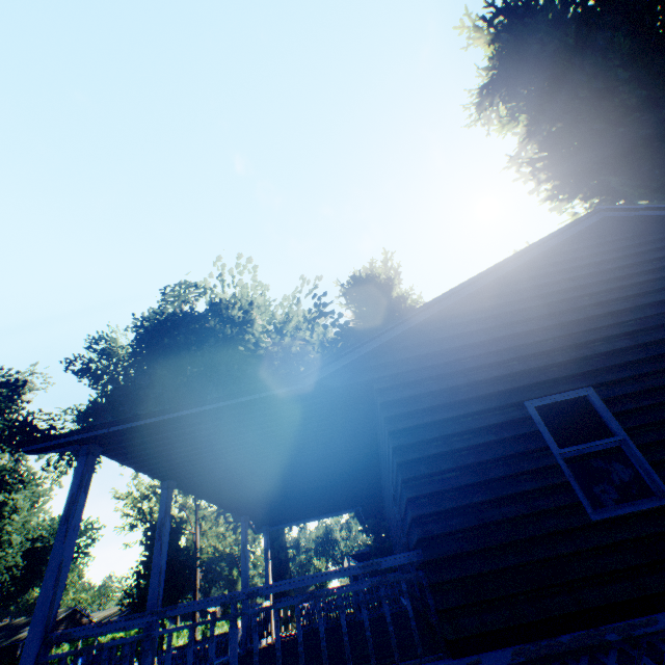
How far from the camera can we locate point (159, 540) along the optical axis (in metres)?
6.84

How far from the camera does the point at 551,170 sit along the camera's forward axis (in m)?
12.7

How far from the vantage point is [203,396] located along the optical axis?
23.0 meters

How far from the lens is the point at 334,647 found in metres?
6.75

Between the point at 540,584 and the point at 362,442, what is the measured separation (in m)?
4.42

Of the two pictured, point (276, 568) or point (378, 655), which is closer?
point (378, 655)

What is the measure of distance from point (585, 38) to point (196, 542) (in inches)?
2202

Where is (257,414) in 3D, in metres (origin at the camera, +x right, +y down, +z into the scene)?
(-1.31, 1.42, 5.79)

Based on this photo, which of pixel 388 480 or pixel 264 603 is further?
pixel 264 603

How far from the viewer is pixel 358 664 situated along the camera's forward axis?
474cm

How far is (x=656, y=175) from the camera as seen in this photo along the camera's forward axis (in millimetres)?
12055

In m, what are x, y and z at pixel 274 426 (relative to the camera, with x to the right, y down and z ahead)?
(-1.09, 1.79, 6.31)

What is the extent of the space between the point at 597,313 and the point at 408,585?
8210 millimetres

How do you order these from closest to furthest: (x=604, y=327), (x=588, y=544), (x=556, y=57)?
1. (x=588, y=544)
2. (x=604, y=327)
3. (x=556, y=57)

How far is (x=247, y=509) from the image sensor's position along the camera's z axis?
10938 millimetres

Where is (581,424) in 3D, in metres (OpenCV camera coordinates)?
(6.72, 2.48, 8.98)

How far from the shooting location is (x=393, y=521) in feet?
30.7

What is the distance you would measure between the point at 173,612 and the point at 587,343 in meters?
7.07

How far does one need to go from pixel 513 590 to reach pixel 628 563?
132 cm

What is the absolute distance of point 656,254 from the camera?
6320 mm

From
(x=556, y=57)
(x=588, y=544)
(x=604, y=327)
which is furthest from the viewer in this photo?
(x=556, y=57)

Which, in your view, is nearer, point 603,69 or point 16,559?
point 603,69

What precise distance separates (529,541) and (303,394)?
3.55 m
